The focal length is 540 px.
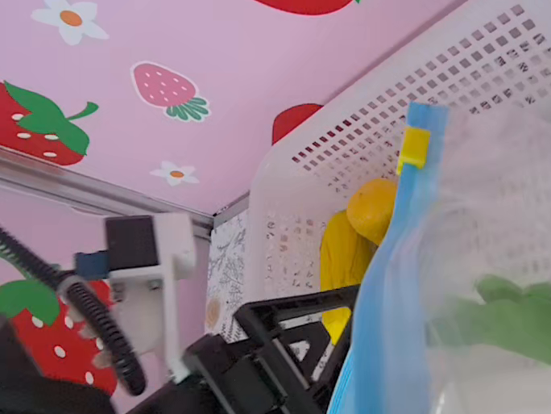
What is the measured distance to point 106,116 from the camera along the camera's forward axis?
2.250 feet

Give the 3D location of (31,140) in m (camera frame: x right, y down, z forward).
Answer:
(-0.292, -0.071, 0.736)

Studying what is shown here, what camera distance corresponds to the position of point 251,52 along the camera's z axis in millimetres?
570

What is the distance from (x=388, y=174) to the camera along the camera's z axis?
0.50 metres

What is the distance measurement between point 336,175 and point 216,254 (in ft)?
1.13

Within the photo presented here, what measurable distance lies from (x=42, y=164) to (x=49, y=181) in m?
0.02

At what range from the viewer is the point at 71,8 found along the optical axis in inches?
21.51

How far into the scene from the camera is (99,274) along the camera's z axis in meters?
0.30

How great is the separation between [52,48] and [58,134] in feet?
0.50

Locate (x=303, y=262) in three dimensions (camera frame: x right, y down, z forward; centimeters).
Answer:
(3.2, 5.4, 54.7)

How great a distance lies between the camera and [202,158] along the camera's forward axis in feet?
2.45

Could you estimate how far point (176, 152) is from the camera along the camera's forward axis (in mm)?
738

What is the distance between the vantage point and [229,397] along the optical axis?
0.25 meters

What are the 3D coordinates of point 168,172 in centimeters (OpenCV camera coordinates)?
(-13.8, -4.0, 78.1)

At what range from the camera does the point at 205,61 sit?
0.59m
